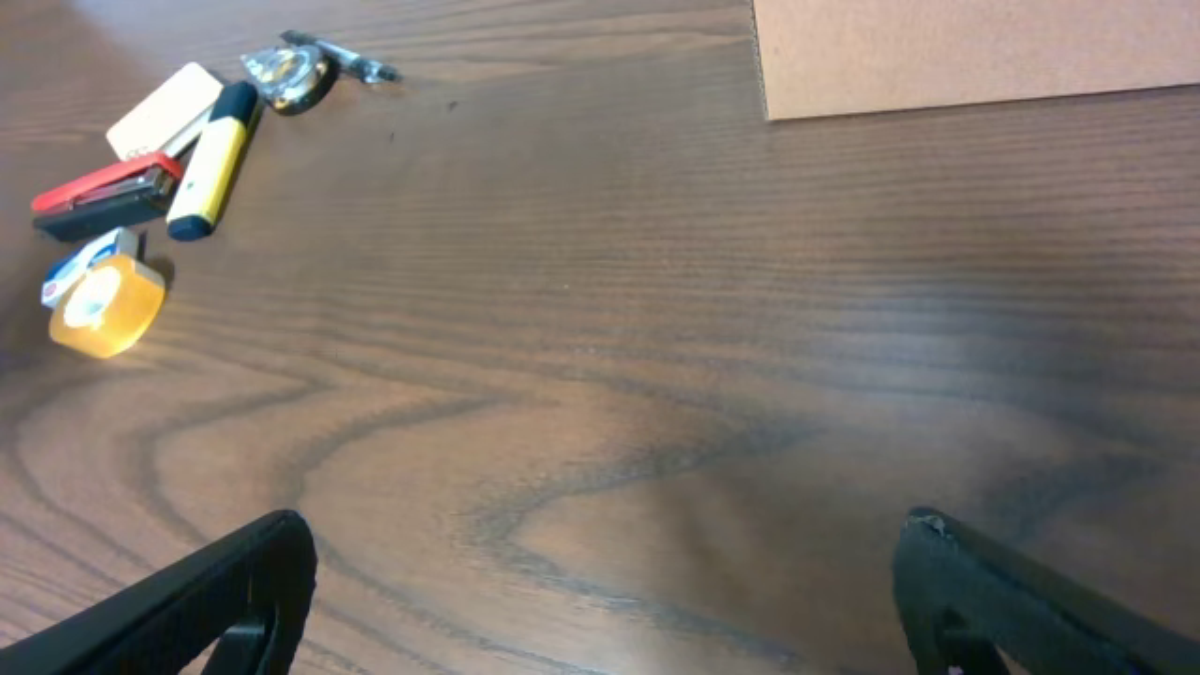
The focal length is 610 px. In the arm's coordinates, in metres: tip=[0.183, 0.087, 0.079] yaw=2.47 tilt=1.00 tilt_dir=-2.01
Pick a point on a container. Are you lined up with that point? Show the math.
Container: pixel (975, 57)
Going straight down, the gripper lands at: (706, 615)
Gap right in the image ~ 0.111 m
Gap up in the image ~ 0.166 m
Image right, in the arm's axes = (cos(yaw), sin(yaw)) = (cos(2.47), sin(2.47)) = (-0.783, 0.622)
Image up, in the arm's axes = (-sin(yaw), cos(yaw)) = (-0.622, -0.783)
Move = gap right * image right + gap up * image up = 0.111 * (-0.783, 0.622) + 0.166 * (-0.622, -0.783) = (-0.190, -0.061) m
Target = tip + move = (0.183, 0.087) + (-0.190, -0.061) = (-0.007, 0.026) m
Length of the move = sqrt((-0.190)**2 + (-0.061)**2) = 0.200 m
Lined up (within 0.02 m)? 0.200 >= 0.02, so no
